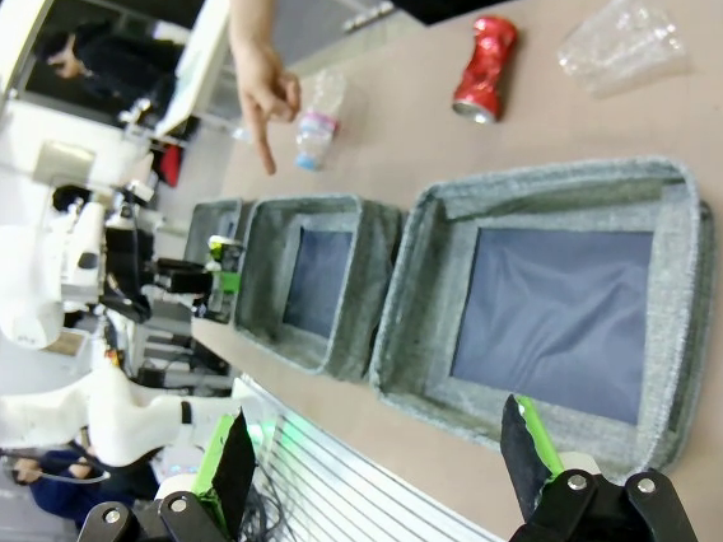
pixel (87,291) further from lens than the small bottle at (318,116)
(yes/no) No
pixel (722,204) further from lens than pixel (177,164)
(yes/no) No
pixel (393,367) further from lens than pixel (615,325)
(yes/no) Yes
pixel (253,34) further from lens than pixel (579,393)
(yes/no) Yes
